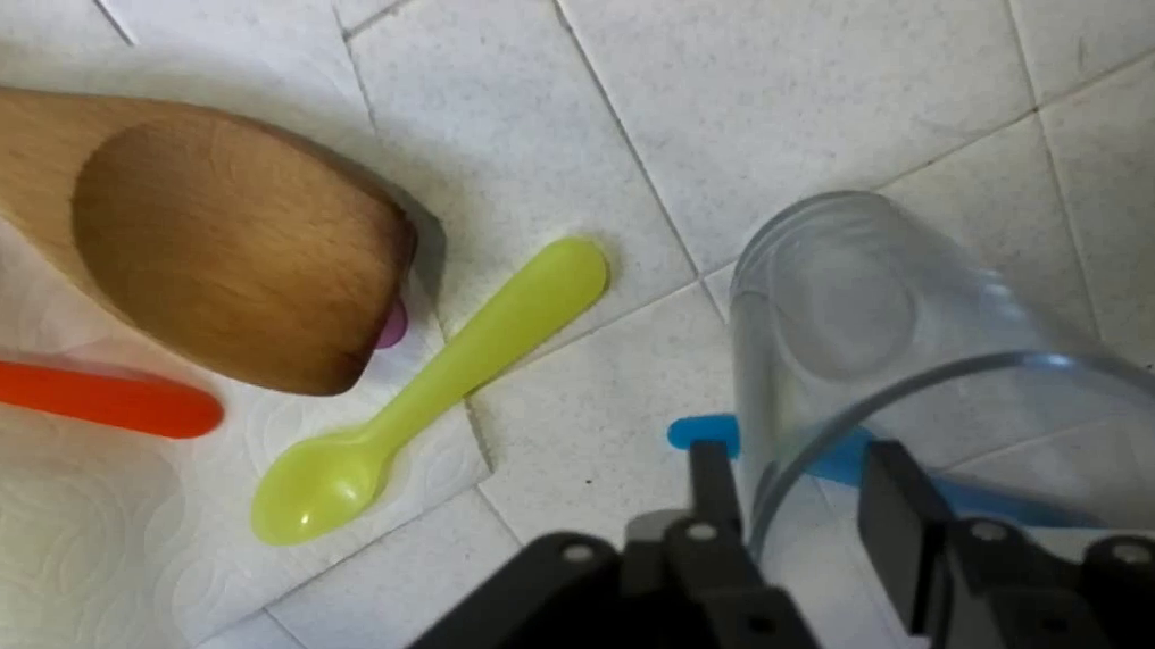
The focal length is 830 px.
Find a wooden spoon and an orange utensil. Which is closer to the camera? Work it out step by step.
Wooden spoon: pixel (229, 236), depth: about 23.7 cm
Orange utensil: pixel (138, 401), depth: about 27.2 cm
Compare the depths: 23.7 < 27.2
Closer to the camera: wooden spoon
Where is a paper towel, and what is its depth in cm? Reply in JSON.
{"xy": [76, 515], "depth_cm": 27.6}
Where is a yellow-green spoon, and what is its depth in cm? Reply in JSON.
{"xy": [324, 481], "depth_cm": 29.1}
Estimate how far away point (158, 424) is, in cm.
27.8
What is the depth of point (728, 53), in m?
0.233
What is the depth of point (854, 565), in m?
0.329
